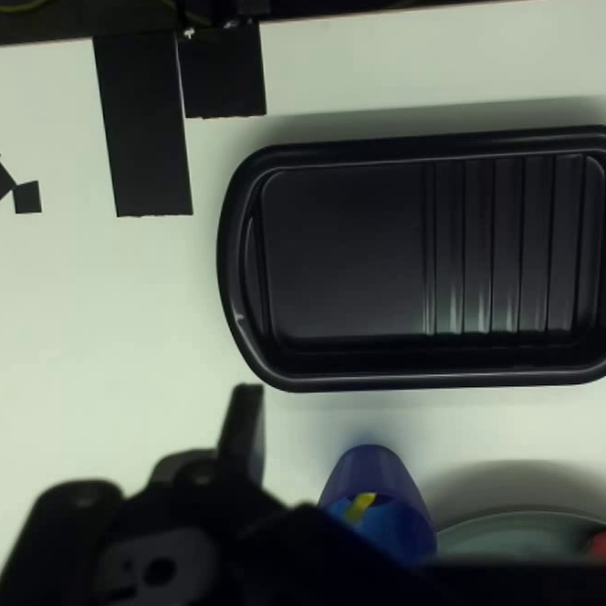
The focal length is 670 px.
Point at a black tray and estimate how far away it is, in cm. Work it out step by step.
Location: (441, 259)
Edges: (433, 136), (448, 386)
Span in pixels = sqrt((448 - 433)^2 + (386 - 136)^2) = 250 px
Physical span: about 15.2 cm
Depth = focal length * physical span / span in pixels = 670 * 15.2 / 250 = 40.7 cm
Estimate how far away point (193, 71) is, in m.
0.40
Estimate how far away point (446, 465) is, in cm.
46.6
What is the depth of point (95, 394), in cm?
47.0
